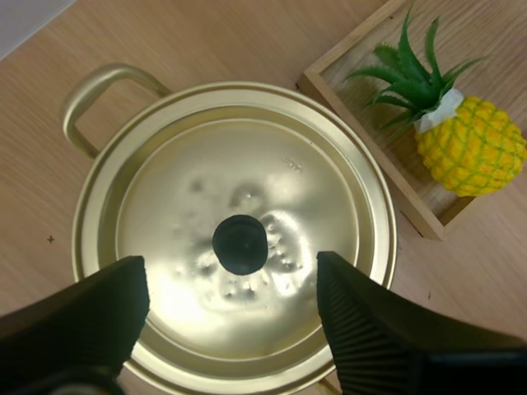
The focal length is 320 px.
the black knob at column 240, row 243 distance to camera: 0.15 m
the lid at column 165, row 206 camera depth: 0.17 m
